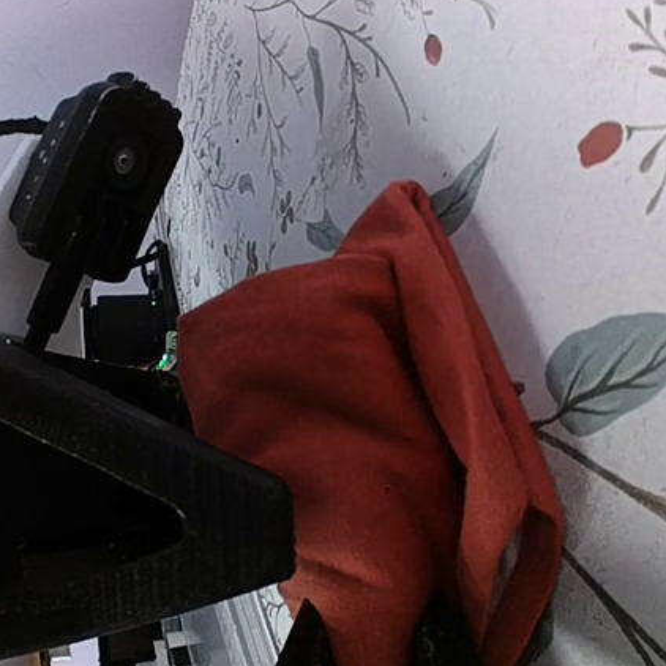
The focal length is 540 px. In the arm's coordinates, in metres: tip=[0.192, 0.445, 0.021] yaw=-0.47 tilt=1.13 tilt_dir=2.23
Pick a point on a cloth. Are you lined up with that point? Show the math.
Cloth: pixel (349, 374)
Going straight down, the gripper lands at: (443, 594)
Error right in the image ≈ -0.002 m
Error up in the image ≈ 0.047 m
Image right, in the arm's axes = (cos(yaw), sin(yaw)) = (cos(-0.47), sin(-0.47)) = (0.892, -0.453)
Image up, in the arm's axes = (-sin(yaw), cos(yaw)) = (0.453, 0.892)
Move = error right × image right + error up × image up = -0.002 × (0.892, -0.453) + 0.047 × (0.453, 0.892) = (0.020, 0.043) m
New position = tip + move = (0.192, 0.445) + (0.020, 0.043) = (0.212, 0.488) m
Distance to move = √(0.020² + 0.043²) = 0.047 m
Lined up (within 0.02 m)? 0.047 ≥ 0.02, so no
